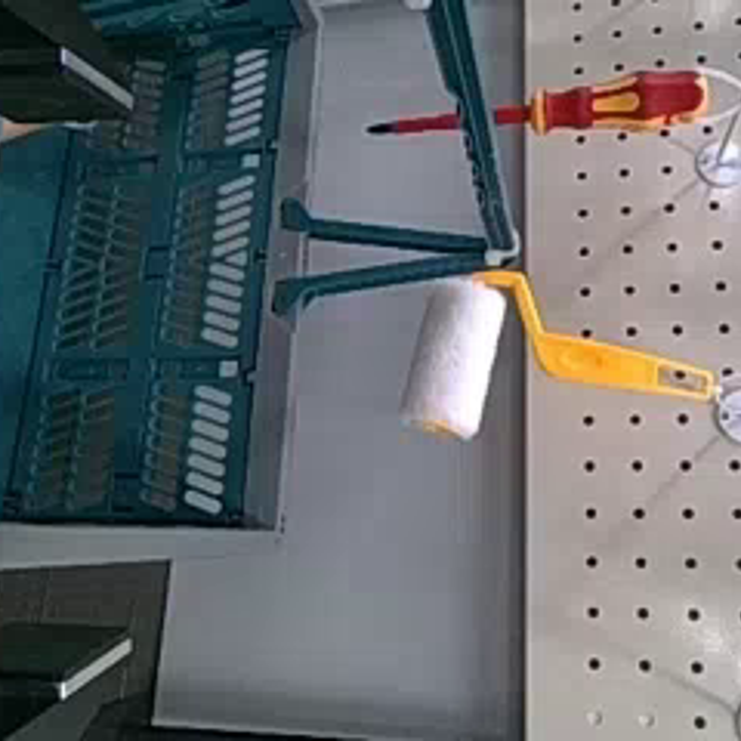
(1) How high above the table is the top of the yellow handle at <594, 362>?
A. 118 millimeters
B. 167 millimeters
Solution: A
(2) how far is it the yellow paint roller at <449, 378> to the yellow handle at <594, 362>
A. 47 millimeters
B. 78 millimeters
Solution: B
